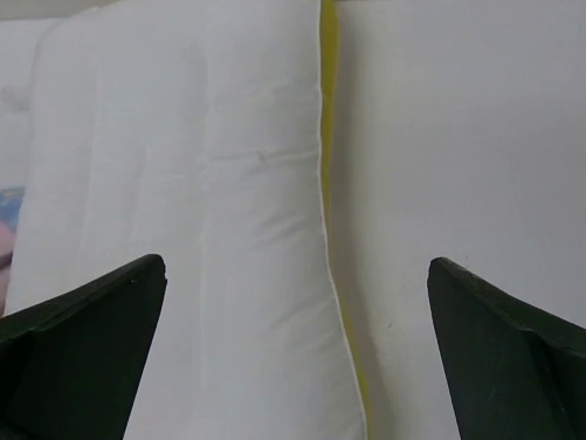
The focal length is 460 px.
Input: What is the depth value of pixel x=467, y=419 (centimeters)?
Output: 11.2
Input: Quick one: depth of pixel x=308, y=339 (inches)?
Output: 14.0
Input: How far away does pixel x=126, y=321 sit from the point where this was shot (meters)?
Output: 0.124
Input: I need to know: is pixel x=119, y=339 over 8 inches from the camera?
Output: No
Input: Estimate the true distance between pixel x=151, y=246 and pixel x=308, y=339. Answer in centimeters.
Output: 15.7
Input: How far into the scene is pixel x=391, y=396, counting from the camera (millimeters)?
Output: 379
